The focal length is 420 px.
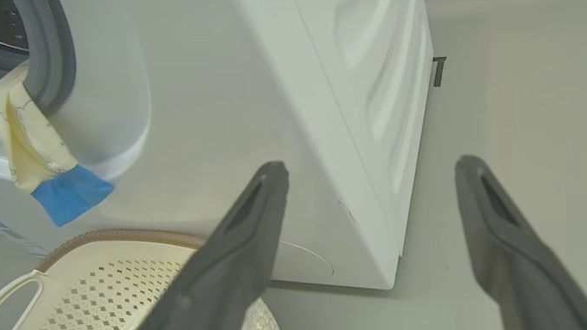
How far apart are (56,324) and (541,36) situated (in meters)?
0.772

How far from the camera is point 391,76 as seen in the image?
45.3 cm

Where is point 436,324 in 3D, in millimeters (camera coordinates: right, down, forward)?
(151, 170, 450)

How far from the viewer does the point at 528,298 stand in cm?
6.8

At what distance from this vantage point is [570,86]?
546 millimetres

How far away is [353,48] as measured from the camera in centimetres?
35.4

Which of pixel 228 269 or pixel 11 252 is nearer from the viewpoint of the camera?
pixel 228 269

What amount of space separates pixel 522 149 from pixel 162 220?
17.39 inches

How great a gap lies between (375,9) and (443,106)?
0.272 metres

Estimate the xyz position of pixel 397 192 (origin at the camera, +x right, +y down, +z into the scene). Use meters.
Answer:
(0.117, 0.031, 0.472)

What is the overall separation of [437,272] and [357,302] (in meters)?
0.099

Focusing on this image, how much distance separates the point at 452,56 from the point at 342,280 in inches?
16.96

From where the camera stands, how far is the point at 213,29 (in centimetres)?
24.3

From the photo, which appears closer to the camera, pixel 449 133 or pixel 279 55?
pixel 279 55

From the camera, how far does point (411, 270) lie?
0.495 m

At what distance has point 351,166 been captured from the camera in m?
0.359

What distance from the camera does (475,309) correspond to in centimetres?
44.0

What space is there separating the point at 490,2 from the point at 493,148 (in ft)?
1.164

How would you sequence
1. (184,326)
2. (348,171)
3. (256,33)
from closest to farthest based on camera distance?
(184,326) → (256,33) → (348,171)

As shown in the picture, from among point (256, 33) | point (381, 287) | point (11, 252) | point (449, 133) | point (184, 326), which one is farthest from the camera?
point (11, 252)

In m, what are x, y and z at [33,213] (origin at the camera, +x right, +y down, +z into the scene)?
(-0.292, 0.052, 0.541)

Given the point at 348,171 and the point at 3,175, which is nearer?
the point at 348,171

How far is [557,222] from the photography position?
0.452 m
